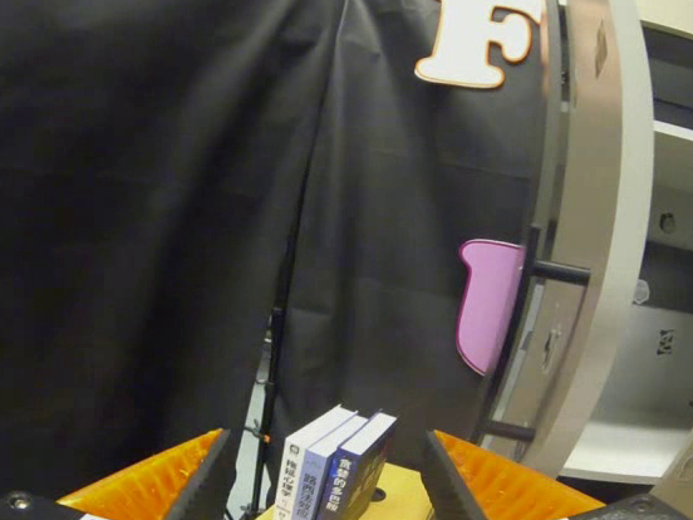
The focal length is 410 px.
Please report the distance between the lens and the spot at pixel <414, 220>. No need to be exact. Its depth is about 29 inches.
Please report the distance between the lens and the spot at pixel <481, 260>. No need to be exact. Its depth is about 27 inches.
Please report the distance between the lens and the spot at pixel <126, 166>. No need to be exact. Its depth is about 16 inches.
